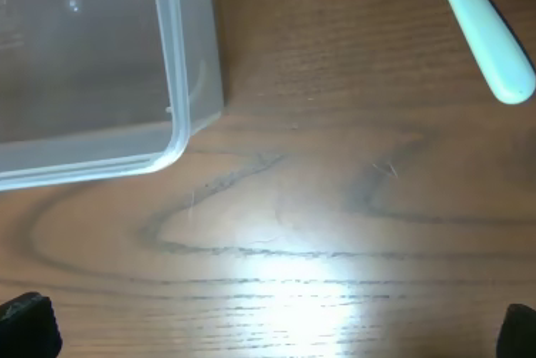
How much distance separates the camera from the teal spoon at (505,64)?
Answer:
Close to 237 mm.
Which way and how far, horizontally and vertically, to line the fingers up with the teal spoon at (505,64)?
Answer:
120 mm right and 21 mm up in the gripper frame.
